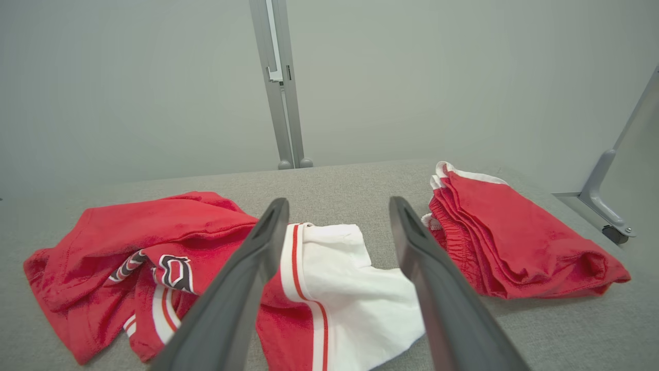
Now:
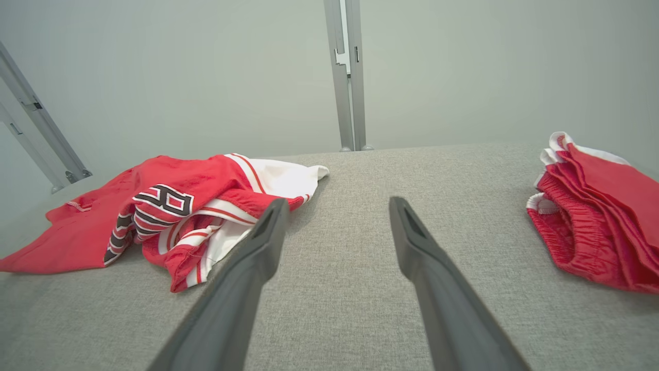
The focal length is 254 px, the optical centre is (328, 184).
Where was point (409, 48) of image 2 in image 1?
[337, 69]
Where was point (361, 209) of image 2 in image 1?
hidden
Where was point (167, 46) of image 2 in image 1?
[85, 58]
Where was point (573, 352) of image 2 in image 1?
hidden
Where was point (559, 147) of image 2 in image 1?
[443, 174]
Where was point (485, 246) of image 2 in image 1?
[383, 263]
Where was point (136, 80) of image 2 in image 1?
[50, 93]
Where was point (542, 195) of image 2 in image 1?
[431, 215]
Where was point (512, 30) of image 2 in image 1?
[427, 55]
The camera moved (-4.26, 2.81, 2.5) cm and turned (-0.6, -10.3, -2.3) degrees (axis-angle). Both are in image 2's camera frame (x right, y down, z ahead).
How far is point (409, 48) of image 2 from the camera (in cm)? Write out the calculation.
Same point in image 1: (337, 69)
Lens distortion: small
Without the rotation = (337, 69) rotated by (0.6, 10.3, 2.3) degrees = (389, 64)
Disparity in x = 389 - 409 = -20 px
Pixels from centre = 389 - 328 = 61 px
Depth = (focal length * move right - pixels from centre * move ahead) / disparity = (254 * (-4.26) - 61 * 2.5) / (-20) = (-1082.04 - 152.5) / (-20) = -1234.54 / (-20) = 61.7 cm
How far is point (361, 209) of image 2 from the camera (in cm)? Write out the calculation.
Same point in image 1: hidden, so can't triangulate
Estimated depth: about 29.9 cm
